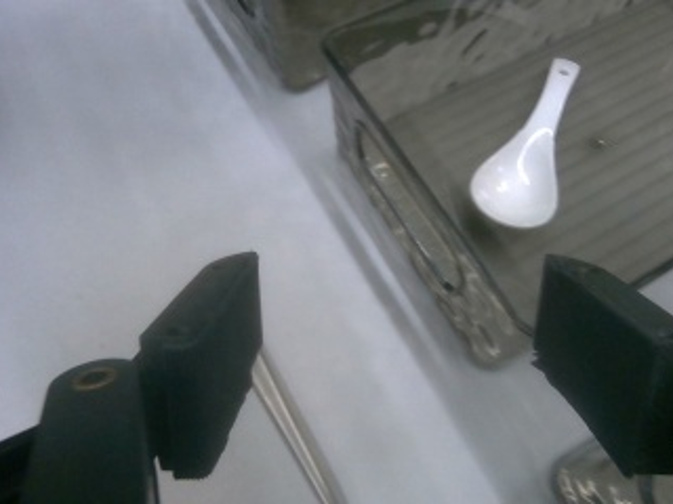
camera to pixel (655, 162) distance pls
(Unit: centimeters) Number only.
24.3
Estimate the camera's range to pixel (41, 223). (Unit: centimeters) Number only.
26.0
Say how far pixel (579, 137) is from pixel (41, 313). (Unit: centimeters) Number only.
30.5
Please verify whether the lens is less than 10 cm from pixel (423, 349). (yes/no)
no
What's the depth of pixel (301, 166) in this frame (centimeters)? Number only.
26.2
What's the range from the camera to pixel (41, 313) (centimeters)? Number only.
23.9
